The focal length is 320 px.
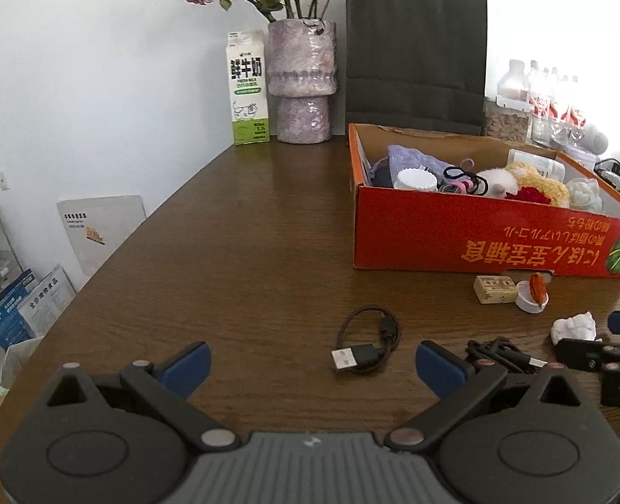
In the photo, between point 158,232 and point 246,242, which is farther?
point 158,232

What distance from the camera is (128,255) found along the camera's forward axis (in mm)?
292

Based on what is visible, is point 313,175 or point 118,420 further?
point 313,175

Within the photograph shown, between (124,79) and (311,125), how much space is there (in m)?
0.531

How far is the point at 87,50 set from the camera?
0.594 meters

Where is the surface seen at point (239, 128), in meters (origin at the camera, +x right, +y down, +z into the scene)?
(-0.138, -0.243, 0.593)

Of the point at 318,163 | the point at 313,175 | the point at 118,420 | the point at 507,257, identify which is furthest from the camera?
the point at 318,163

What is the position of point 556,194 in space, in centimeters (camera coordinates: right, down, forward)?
(26.9, -6.6, 27.2)

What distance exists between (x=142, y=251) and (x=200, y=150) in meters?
0.515

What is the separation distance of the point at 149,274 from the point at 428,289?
23.7 centimetres

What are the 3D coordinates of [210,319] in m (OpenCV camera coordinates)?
(-0.071, 0.047, 0.218)

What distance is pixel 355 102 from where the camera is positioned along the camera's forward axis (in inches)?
20.95

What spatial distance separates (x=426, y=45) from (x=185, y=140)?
1.918 ft

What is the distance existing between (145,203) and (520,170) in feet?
2.953

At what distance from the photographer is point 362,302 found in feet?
0.742

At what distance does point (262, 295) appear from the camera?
0.781 feet

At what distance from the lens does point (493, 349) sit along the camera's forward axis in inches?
6.22

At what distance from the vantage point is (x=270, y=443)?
0.182 ft

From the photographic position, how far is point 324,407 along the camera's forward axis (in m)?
0.159

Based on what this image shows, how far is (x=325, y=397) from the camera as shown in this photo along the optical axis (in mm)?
165

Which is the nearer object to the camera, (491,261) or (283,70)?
(491,261)

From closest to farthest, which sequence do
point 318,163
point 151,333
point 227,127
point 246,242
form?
point 151,333 < point 246,242 < point 318,163 < point 227,127

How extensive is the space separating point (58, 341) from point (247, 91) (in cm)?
52.9
